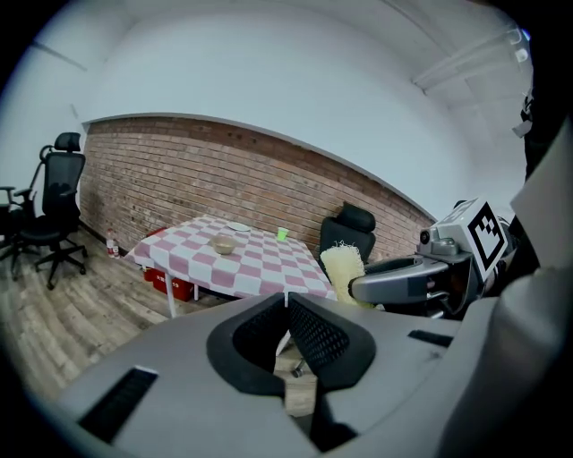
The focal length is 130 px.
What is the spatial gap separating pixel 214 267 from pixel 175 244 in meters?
0.21

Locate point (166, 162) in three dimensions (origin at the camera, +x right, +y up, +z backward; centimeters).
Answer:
(-97.4, 53.8, -83.4)

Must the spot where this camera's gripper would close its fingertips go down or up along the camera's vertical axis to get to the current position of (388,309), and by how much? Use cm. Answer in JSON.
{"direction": "down", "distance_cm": 3.7}

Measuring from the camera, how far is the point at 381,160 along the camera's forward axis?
2.895ft

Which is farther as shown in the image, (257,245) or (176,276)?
(257,245)

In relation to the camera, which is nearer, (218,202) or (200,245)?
(200,245)

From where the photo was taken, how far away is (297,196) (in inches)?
40.57

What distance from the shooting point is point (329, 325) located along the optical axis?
6.2 centimetres

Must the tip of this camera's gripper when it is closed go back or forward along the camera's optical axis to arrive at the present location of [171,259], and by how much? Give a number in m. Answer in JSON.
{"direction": "forward", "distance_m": 0.302}

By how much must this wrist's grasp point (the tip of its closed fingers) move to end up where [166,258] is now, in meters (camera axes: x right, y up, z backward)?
(-0.456, -0.061, -0.298)

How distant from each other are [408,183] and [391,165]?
0.28m

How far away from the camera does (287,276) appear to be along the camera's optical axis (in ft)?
1.79

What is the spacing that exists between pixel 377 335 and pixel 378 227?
1.44 meters

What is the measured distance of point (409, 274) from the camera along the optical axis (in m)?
0.10

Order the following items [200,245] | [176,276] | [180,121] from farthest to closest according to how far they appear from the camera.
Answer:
[180,121], [200,245], [176,276]

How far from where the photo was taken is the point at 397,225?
4.006 ft

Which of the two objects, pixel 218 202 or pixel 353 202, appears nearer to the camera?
pixel 218 202

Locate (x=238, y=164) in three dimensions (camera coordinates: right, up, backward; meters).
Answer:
(-0.351, 0.474, -0.922)

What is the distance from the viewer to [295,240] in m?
1.10

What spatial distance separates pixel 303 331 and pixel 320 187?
3.490ft

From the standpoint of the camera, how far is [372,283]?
0.12 meters

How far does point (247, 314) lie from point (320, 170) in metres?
1.10

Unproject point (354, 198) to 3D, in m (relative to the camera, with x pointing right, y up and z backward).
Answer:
(0.589, 0.259, -1.088)

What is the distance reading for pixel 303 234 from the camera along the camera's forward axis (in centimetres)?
111.1

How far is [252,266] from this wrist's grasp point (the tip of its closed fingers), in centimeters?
46.8

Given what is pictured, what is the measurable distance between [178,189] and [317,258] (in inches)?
51.18

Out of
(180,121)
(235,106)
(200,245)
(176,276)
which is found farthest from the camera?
(180,121)
